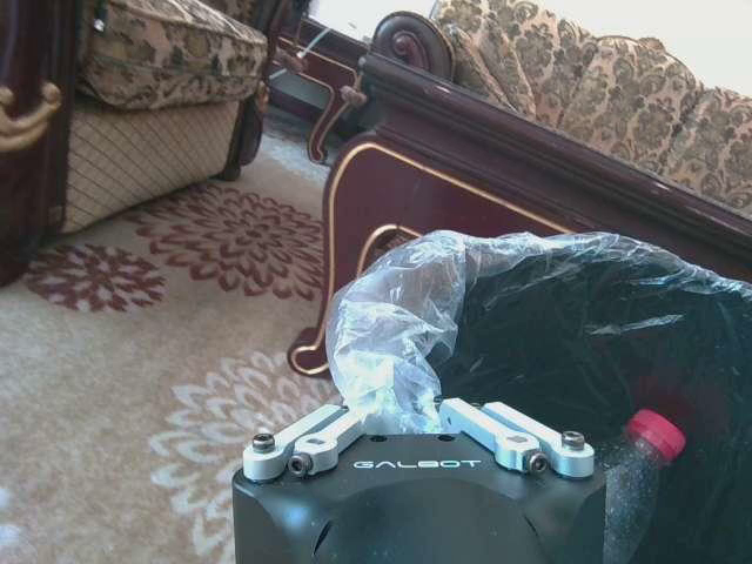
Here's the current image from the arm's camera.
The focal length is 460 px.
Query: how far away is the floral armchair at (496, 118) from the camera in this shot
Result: about 55.5 centimetres
